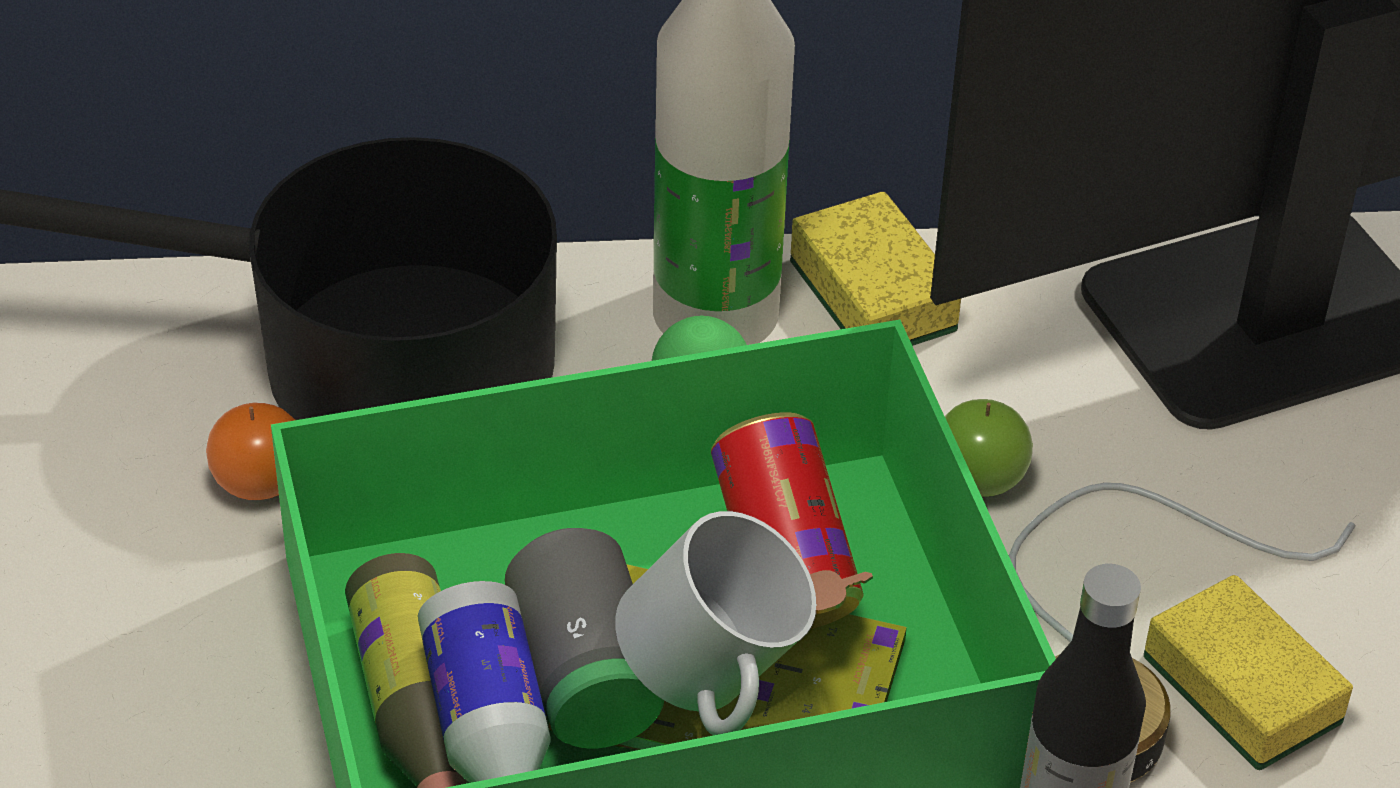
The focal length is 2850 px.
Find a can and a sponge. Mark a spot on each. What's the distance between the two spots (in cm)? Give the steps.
Can: pixel (787, 493), depth ≈ 171.8 cm
Sponge: pixel (1247, 671), depth ≈ 171.3 cm
Offset across the image ≈ 29.6 cm
Depth offset = 171.8 − 171.3 = 0.5 cm
Total distance = √(offset across the image² + depth offset²) = √(29.6² + 0.5²) = 29.6 cm
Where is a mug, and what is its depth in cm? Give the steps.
Position in the image: (739, 593)
Edges: (658, 696), (775, 530)
Apparent size = √((775 − 658)² + (696 − 530)²) = 203 px
True size ≈ 11.8 cm
Depth = focal length × true size / apparent size = 2850 × 11.8 / 203 = 165.7 cm
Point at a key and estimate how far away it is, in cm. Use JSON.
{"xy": [834, 588], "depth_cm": 168.7}
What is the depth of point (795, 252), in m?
2.004
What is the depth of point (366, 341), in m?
1.789
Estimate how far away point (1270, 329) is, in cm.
195.0
